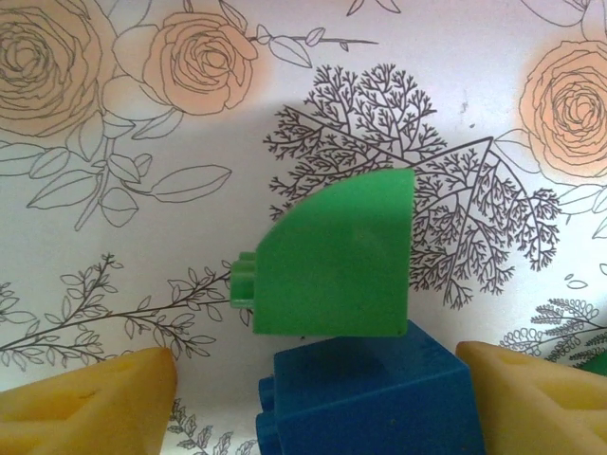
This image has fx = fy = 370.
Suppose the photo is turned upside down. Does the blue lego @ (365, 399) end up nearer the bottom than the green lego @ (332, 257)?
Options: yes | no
no

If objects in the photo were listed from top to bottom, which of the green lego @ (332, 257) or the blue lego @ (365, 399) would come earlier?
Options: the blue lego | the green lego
the green lego

